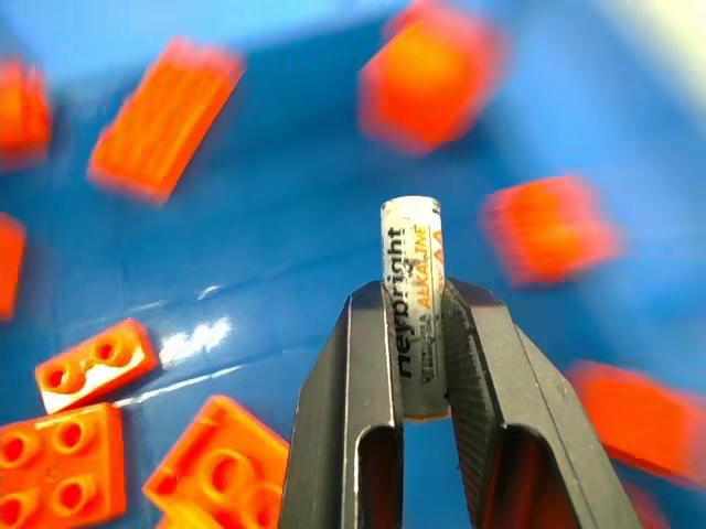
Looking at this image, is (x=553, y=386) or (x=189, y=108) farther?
(x=189, y=108)

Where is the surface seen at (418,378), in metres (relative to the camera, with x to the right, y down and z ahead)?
(0.014, 0.022, 0.085)

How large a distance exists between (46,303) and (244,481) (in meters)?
0.096

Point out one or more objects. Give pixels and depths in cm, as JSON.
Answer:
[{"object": "white battery", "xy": [414, 299], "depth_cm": 8.8}]

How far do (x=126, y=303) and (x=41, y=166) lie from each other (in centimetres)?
7.1

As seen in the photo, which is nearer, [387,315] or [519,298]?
[387,315]

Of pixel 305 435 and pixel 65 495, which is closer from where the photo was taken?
pixel 305 435

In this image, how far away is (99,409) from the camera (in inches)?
5.03

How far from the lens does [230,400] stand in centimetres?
13.4

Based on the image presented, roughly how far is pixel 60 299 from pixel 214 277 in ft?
0.180

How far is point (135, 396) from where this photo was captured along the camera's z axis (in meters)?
0.137

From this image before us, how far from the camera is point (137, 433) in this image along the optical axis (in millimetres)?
130

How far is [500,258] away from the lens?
0.477 feet

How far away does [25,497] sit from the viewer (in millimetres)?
117

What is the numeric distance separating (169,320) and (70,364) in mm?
31

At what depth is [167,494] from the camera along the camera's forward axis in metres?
0.119

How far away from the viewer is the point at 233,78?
7.05 inches

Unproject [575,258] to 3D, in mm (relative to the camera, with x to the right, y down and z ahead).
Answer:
(75, -2, 142)
